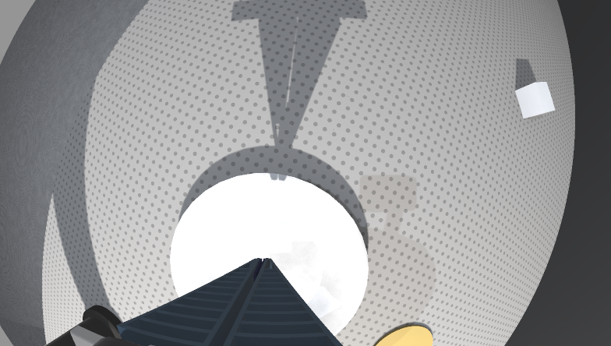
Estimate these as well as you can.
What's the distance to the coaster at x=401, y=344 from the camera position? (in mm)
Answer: About 227 millimeters
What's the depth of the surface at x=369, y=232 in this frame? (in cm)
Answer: About 23.4 centimeters
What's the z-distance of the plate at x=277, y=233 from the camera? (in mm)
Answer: About 225 millimeters
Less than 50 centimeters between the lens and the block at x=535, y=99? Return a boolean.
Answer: True
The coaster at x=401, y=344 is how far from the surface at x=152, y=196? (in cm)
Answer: About 34.7 centimeters
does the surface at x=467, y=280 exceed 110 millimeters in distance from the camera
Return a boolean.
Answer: True
